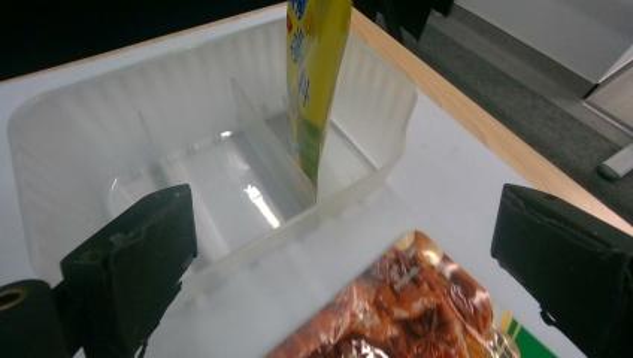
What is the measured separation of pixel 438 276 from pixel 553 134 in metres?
1.30

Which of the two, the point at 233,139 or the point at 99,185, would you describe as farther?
the point at 233,139

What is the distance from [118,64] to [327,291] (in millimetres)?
342

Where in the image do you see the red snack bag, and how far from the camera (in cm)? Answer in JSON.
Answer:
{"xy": [403, 306], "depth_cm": 21.8}

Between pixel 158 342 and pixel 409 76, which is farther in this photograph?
pixel 409 76

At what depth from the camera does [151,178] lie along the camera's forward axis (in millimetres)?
278

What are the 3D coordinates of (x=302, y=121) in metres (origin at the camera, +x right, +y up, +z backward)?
(-0.008, 0.033, -0.191)

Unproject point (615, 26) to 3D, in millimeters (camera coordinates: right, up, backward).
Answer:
(1067, 543, -1152)

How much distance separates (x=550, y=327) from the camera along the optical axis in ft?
0.74

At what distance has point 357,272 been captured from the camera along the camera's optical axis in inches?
9.47

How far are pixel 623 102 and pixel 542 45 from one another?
15.37 inches

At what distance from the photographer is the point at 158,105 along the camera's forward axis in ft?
0.82

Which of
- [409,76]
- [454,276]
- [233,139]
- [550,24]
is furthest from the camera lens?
[550,24]

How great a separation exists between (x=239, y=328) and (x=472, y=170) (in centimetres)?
23.6

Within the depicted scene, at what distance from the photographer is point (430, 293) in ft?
0.73

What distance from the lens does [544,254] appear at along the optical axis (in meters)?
0.07

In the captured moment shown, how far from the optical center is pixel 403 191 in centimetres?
28.1

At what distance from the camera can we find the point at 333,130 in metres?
0.32
